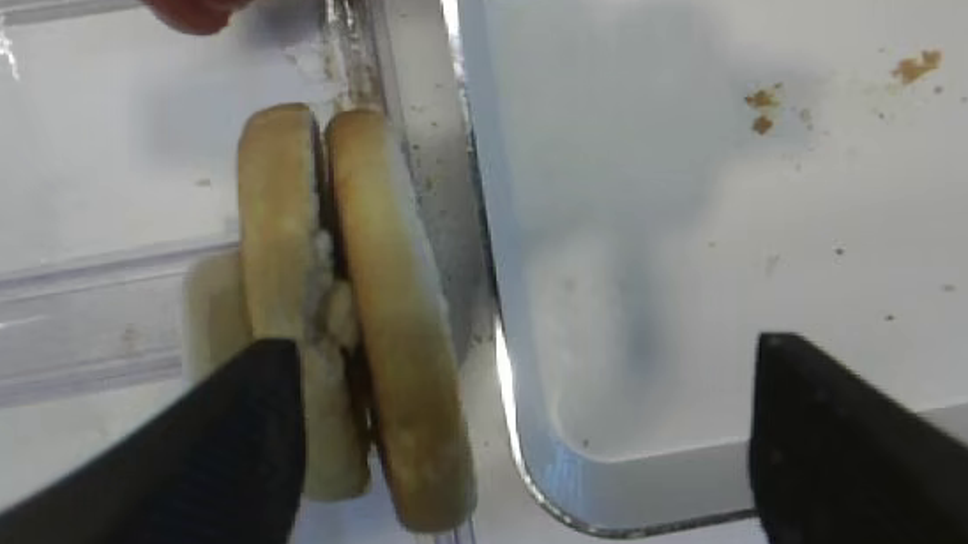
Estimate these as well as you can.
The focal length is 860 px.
Which way should the end effector shift to line up with the tray @ (663, 221), left or right? Answer: right
If the hand keeps moving straight where it points, how far until the fingertips are level with the bun halves @ (401, 327) (cm)? A rough figure will do. Leave out the unit. Answer: 3
Need the left-right offset of the bun halves @ (401, 327) wrt the fingertips. In cm, please. A rough figure will do. Leave out the unit. Use signs: + is right. Answer: -2
Would the hand remain short of the tray @ (663, 221) following a 17 cm forward move along its axis? Answer: No
